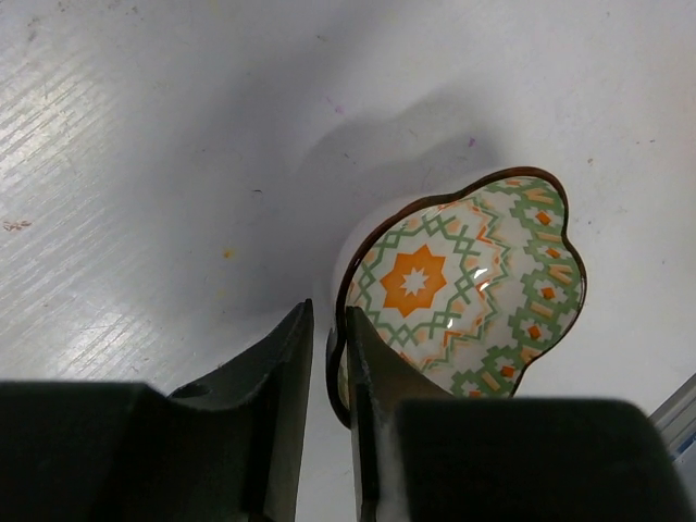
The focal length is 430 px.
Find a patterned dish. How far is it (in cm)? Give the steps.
Position in the image: (468, 282)
Edge pixels: (336, 307), (584, 271)
Size in pixels = sqrt((584 - 336)^2 + (307 - 271)^2) = 251 px
Real size ≈ 8.9 cm
Distance = focal length * real size / size in pixels = 430 * 8.9 / 251 = 15.2 cm
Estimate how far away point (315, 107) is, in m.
0.129
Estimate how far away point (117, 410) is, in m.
0.032
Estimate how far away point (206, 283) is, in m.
0.137
